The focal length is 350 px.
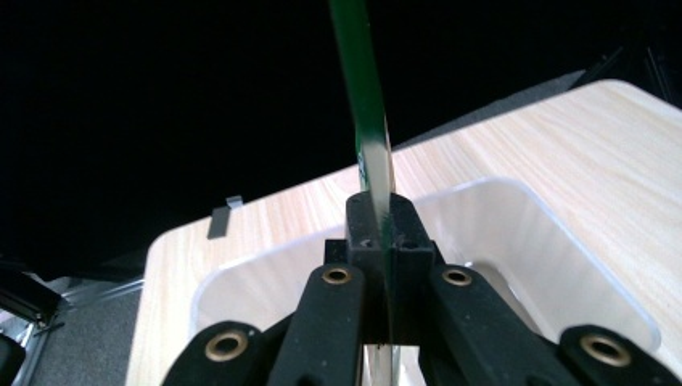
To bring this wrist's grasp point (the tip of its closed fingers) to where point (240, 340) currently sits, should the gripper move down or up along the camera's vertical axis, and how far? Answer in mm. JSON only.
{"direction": "down", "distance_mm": 18}

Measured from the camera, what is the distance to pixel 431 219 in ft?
0.85

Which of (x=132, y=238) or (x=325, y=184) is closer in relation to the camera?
(x=325, y=184)

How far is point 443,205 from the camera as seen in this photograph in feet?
0.83

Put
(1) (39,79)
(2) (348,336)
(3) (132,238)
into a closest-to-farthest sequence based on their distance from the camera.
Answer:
(2) (348,336) < (1) (39,79) < (3) (132,238)

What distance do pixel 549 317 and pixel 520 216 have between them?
7.6 centimetres

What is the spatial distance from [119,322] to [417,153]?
1151 mm

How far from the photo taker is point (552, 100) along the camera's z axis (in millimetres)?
431

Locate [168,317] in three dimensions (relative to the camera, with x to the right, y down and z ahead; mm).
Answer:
(-166, 120, 335)

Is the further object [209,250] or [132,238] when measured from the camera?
[132,238]

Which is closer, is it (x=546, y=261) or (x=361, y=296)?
(x=361, y=296)

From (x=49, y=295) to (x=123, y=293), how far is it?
0.782ft

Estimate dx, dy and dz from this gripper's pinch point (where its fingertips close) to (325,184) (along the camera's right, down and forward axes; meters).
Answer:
(-0.026, -0.017, 0.304)

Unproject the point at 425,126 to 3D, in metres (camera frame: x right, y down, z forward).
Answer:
(0.260, -0.204, 1.072)

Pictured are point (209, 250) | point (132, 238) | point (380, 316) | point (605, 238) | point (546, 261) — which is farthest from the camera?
point (132, 238)

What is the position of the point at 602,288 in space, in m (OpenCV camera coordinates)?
(0.142, 0.052, 0.188)

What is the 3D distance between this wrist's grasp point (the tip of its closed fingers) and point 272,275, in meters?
0.17

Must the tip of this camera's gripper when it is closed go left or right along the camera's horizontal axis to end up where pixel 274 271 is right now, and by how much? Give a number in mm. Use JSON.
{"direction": "left", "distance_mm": 57}

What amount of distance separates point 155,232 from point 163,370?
828 millimetres

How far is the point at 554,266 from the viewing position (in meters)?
0.23

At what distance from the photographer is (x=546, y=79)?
1.08 metres

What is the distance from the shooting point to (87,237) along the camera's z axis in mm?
982

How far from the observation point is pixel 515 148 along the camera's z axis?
390 millimetres

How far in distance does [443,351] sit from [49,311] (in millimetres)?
1523

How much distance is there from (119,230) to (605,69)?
1564 millimetres

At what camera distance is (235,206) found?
1.404ft

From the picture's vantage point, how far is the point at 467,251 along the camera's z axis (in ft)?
0.97
